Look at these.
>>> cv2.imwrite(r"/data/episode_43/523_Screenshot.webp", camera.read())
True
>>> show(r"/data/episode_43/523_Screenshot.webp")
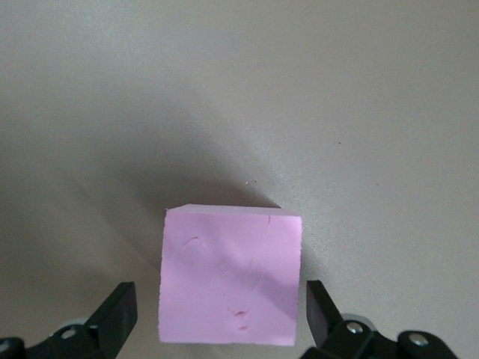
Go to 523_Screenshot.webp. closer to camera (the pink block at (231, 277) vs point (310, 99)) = the pink block at (231, 277)
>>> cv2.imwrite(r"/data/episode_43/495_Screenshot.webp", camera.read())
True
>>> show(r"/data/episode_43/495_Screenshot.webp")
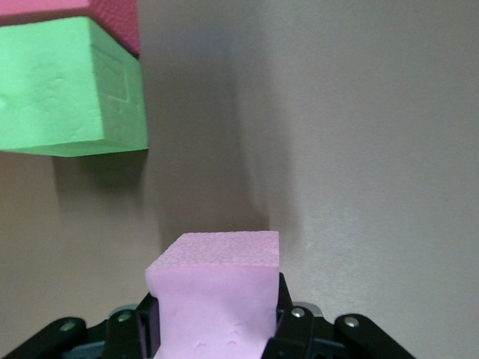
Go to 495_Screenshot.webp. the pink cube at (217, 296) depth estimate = 12 cm
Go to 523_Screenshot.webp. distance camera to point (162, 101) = 19 cm
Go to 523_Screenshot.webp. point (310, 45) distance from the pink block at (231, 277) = 16 cm
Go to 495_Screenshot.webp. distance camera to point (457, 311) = 19 cm
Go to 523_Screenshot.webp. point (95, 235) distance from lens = 18 cm
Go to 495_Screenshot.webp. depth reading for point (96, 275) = 21 cm
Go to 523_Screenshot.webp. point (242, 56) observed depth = 19 cm
